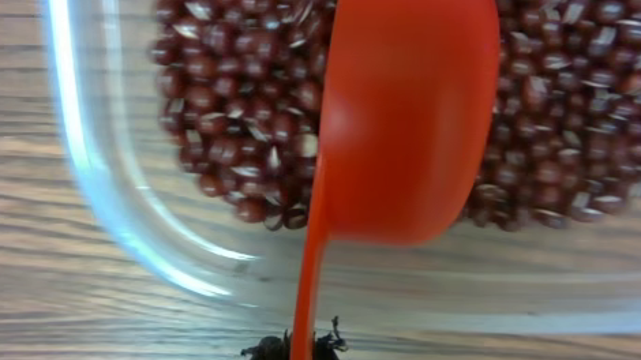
Work out how much farther the point at (30, 186) lies from the camera than the point at (596, 201) does. ~4.3 cm.
What distance separates the point at (45, 336) from the point at (393, 337)? ~14.6 cm.
Along the viewing direction, how far away is the point at (213, 326)? ~17.8 cm.
Give me the range from the camera to the point at (207, 237). ~16.9 cm.
am i right that the point at (505, 131) is further from camera than the point at (45, 336)
(yes/no) No.
Camera distance of the point at (393, 337)? ~17.8 cm.
Determine the distance from the point at (207, 237) to the point at (505, 131). ~11.0 cm.
